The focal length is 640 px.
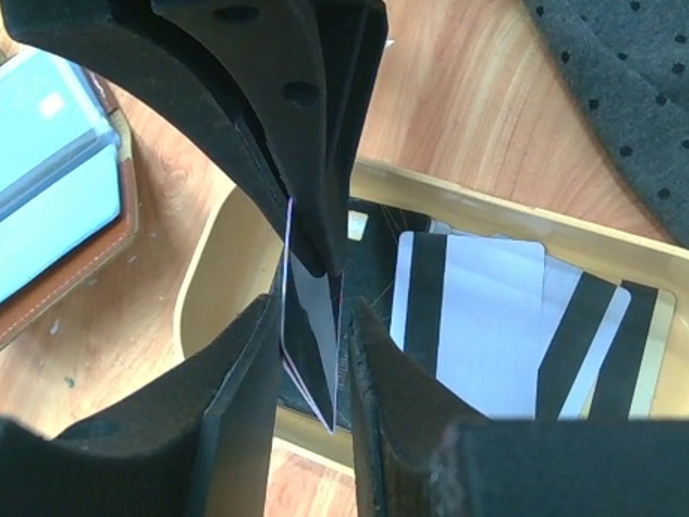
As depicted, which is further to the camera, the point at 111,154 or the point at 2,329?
the point at 111,154

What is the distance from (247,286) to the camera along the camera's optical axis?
0.861ft

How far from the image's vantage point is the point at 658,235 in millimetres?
242

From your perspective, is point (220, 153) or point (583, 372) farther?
point (583, 372)

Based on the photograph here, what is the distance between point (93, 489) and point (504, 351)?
20.6 centimetres

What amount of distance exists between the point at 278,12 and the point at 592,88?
0.574 ft

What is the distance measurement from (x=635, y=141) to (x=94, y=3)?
20.2 cm

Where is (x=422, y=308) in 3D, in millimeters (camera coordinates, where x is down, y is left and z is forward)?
(18, -29, 243)

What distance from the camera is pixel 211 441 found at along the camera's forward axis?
0.243ft

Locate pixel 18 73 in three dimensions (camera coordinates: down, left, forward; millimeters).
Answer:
(-86, 151, 291)

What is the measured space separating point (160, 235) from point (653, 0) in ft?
0.731

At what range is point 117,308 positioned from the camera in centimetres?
28.2

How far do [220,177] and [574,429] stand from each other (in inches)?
10.27

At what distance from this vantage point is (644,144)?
0.237 metres

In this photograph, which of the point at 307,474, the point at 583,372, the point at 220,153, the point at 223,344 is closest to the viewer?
the point at 223,344

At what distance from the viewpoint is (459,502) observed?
3.5 cm

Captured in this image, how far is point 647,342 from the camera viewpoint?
0.229 m

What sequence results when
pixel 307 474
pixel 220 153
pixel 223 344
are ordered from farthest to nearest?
pixel 307 474 > pixel 220 153 > pixel 223 344

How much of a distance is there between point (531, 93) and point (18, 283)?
215mm

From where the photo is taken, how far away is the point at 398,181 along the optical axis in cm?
22.9

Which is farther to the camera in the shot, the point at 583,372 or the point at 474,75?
the point at 474,75

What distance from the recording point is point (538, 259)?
23.9 centimetres

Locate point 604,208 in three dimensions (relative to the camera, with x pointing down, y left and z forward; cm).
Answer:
(-2.0, -10.0, 24.8)
